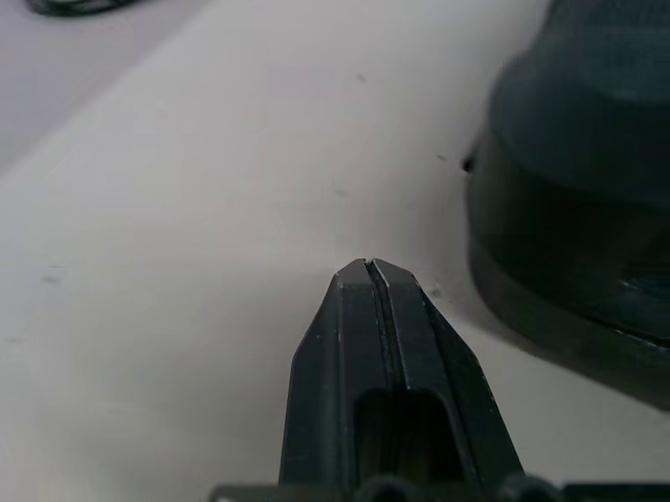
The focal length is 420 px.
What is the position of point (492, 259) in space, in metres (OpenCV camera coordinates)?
(0.038, 0.002, 0.099)

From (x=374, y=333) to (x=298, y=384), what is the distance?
0.56 inches

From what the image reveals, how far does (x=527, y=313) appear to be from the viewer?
0.098m

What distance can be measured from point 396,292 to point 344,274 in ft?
0.038

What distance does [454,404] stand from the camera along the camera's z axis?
0.192 feet

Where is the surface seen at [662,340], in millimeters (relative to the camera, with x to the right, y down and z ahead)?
(67, 18, 83)

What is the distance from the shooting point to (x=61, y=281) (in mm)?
138

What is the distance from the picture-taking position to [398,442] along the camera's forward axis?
6.1 cm

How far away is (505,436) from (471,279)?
0.059 metres

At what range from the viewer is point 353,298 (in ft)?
0.237

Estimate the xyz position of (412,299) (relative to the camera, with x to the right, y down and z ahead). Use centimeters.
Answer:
(1.4, 0.8, 7.3)

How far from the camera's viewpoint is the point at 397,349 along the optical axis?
0.064 metres

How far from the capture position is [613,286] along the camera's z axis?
3.21 inches

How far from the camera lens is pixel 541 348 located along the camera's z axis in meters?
0.101

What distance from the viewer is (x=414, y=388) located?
5.9cm

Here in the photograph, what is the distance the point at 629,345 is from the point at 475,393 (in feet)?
0.165
